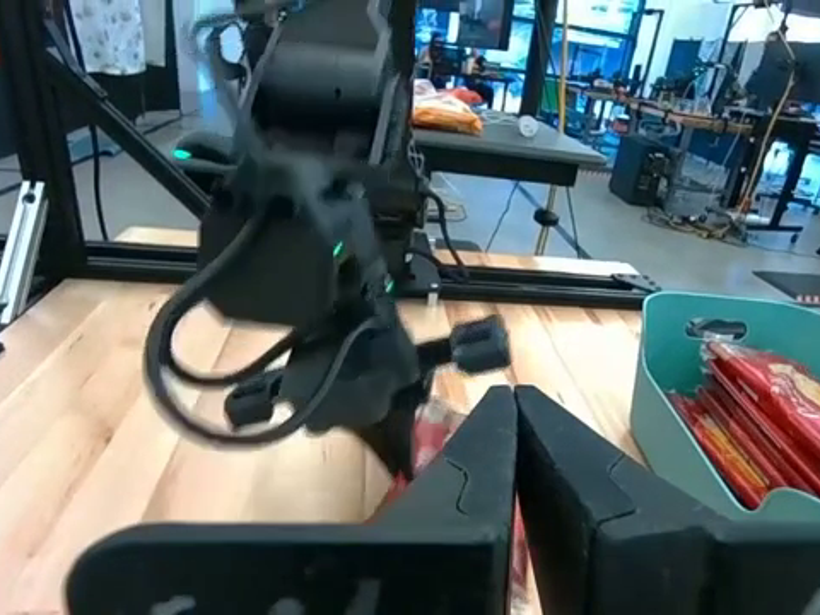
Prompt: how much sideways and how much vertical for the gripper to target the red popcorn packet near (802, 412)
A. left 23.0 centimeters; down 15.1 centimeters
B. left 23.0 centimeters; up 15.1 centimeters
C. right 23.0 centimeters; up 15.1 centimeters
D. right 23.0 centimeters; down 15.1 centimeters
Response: D

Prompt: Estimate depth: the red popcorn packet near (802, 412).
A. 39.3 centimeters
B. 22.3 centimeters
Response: A

